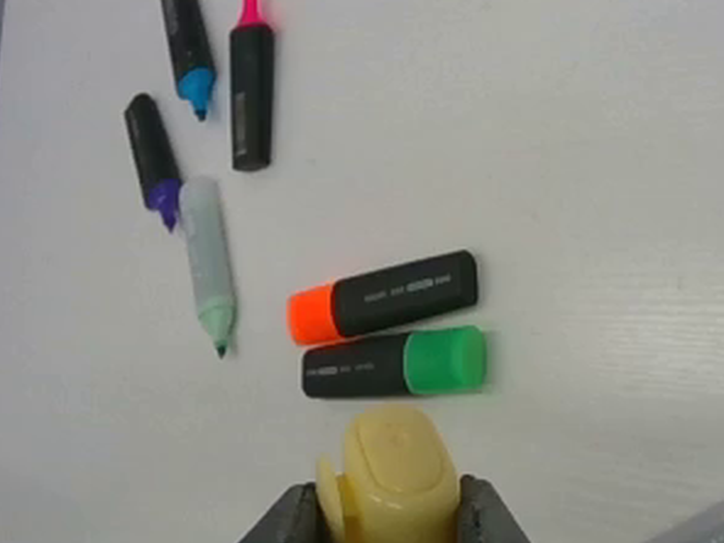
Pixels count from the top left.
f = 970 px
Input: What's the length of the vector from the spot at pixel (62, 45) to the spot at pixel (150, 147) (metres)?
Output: 0.182 m
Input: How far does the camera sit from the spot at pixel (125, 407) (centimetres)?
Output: 58.6 cm
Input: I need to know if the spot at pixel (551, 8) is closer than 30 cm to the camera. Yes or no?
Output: no
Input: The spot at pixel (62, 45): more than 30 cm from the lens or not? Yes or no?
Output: yes
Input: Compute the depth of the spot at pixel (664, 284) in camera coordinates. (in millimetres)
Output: 332 mm
